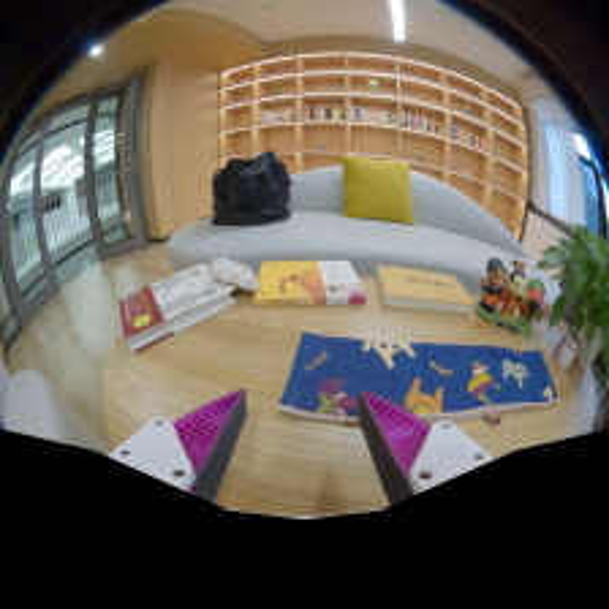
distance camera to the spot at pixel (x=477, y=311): 0.41 metres.
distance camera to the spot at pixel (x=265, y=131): 2.30 metres.
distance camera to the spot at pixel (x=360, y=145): 2.16 metres.
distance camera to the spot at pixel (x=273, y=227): 1.00 metres.
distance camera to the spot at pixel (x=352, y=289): 0.44 metres.
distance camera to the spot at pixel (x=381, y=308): 0.42 metres.
